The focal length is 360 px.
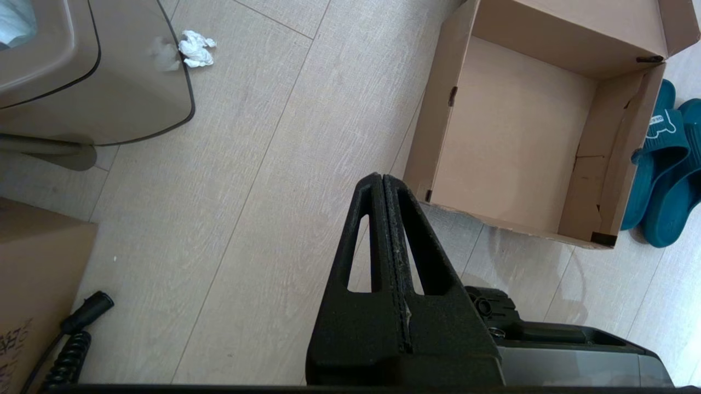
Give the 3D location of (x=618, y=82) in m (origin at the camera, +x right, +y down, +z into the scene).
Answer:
(0.502, -0.224, 0.662)

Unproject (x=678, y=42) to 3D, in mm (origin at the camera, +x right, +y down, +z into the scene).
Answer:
(539, -262, 582)

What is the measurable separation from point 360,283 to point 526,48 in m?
0.525

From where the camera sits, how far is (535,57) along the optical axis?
26.33 inches

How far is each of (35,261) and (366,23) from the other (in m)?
0.601

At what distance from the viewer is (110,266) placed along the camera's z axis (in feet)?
1.912

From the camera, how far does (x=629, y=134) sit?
0.612m

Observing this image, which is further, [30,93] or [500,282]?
[500,282]

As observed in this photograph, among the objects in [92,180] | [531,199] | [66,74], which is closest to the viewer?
[66,74]

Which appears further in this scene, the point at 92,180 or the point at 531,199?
the point at 531,199

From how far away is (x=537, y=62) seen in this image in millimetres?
677

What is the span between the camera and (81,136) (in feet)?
1.527

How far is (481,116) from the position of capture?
0.666m

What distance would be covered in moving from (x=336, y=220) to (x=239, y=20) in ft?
1.213

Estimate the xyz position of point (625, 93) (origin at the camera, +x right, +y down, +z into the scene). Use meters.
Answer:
(0.498, -0.197, 0.640)

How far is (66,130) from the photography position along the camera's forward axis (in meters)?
0.427

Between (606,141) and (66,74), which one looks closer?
(66,74)

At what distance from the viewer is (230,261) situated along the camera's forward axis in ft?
2.022

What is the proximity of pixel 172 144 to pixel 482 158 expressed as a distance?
0.547 meters

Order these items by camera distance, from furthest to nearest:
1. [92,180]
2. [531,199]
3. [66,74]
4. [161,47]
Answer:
[531,199] > [92,180] > [161,47] > [66,74]

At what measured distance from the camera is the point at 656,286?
782 mm

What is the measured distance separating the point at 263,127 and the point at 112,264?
334mm

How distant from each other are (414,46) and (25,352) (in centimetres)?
76.1
